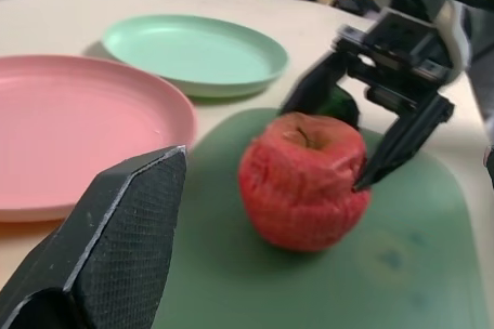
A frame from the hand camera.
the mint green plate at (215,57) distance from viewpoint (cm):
47.5
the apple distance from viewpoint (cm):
22.0
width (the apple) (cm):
6.4
